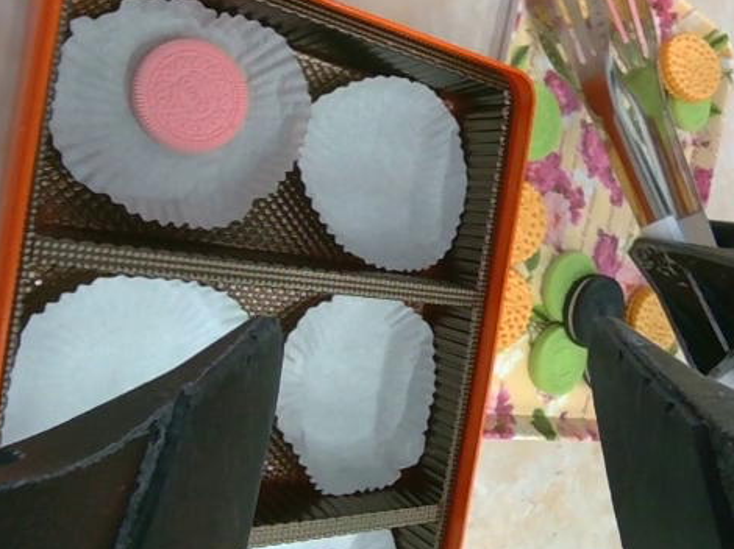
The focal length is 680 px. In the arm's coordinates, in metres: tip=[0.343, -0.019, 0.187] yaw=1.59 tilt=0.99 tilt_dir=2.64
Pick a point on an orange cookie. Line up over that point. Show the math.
Orange cookie: pixel (691, 63)
Where the gripper would land: (225, 280)
Gap right in the picture ≈ 0.325 m
Gap up in the picture ≈ 0.124 m
Picture right, in the arm's axes = (cos(yaw), sin(yaw)) = (cos(1.59), sin(1.59)) = (-0.019, 1.000)
Picture up, in the arm's axes = (-sin(yaw), cos(yaw)) = (-1.000, -0.019)
Move = gap right · picture right + gap up · picture up = 0.325 · (-0.019, 1.000) + 0.124 · (-1.000, -0.019) = (-0.130, 0.323) m
New position = tip + move = (0.343, -0.019) + (-0.130, 0.323) = (0.213, 0.304) m
Length of the move = √((-0.130)² + 0.323²) = 0.348 m
Lined up already (within 0.02 m)? 0.348 ≥ 0.02, so no
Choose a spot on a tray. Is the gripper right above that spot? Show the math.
Tray: pixel (69, 239)
Where the gripper would land: (225, 280)
Gap right in the picture ≈ -0.052 m
Gap up in the picture ≈ 0.017 m
Picture right, in the arm's axes = (cos(yaw), sin(yaw)) = (cos(1.59), sin(1.59)) = (-0.019, 1.000)
Picture up, in the arm's axes = (-sin(yaw), cos(yaw)) = (-1.000, -0.019)
Move = gap right · picture right + gap up · picture up = -0.052 · (-0.019, 1.000) + 0.017 · (-1.000, -0.019) = (-0.016, -0.052) m
New position = tip + move = (0.343, -0.019) + (-0.016, -0.052) = (0.327, -0.071) m
Length of the move = √((-0.016)² + (-0.052)²) = 0.054 m
Lined up (within 0.02 m)? 0.054 ≥ 0.02, so no
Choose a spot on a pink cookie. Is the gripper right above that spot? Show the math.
Pink cookie: pixel (189, 80)
Where the gripper would land: (225, 280)
Gap right in the picture ≈ -0.005 m
Gap up in the picture ≈ 0.077 m
Picture right, in the arm's axes = (cos(yaw), sin(yaw)) = (cos(1.59), sin(1.59)) = (-0.019, 1.000)
Picture up, in the arm's axes = (-sin(yaw), cos(yaw)) = (-1.000, -0.019)
Move = gap right · picture right + gap up · picture up = -0.005 · (-0.019, 1.000) + 0.077 · (-1.000, -0.019) = (-0.077, -0.006) m
New position = tip + move = (0.343, -0.019) + (-0.077, -0.006) = (0.266, -0.025) m
Length of the move = √((-0.077)² + (-0.006)²) = 0.077 m
Lined up (within 0.02 m)? 0.077 ≥ 0.02, so no
